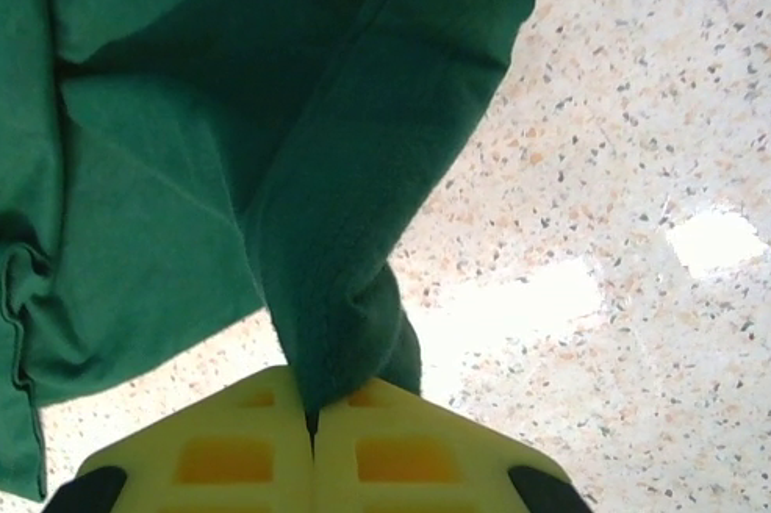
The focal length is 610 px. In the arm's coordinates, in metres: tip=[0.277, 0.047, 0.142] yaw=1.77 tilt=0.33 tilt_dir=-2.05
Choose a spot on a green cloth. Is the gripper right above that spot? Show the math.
Green cloth: at (343, 307)
Spot straight below the gripper: (408, 183)
Offset right in the picture ~ 0.004 m
Offset up in the picture ~ 0.015 m, ignoring height (the point only appears below the landing spot because of the viewpoint)
Picture right, in the arm's axes = (cos(yaw), sin(yaw)) = (cos(1.77), sin(1.77)) = (-0.198, 0.980)
Picture up, in the arm's axes = (-sin(yaw), cos(yaw)) = (-0.980, -0.198)
Move = offset right * picture right + offset up * picture up = 0.004 * (-0.198, 0.980) + 0.015 * (-0.980, -0.198) = (-0.015, 0.001) m
Goal = tip + move = (0.277, 0.047) + (-0.015, 0.001) = (0.262, 0.048) m
Distance to move = sqrt((-0.015)**2 + 0.001**2) = 0.015 m
Lined up (within 0.02 m)? 0.015 < 0.02, so yes
